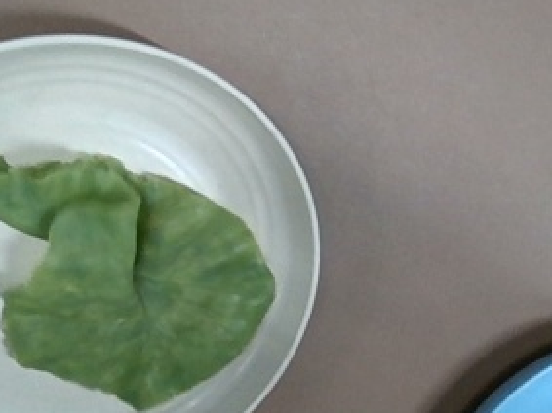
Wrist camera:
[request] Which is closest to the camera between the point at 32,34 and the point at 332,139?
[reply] Between the point at 332,139 and the point at 32,34, the nearer to the camera turns out to be the point at 32,34.
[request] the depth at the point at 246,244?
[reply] The camera is separated from the point at 246,244 by 12.8 inches.
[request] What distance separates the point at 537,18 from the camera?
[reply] Measured from the camera, the point at 537,18 is 13.8 inches away.
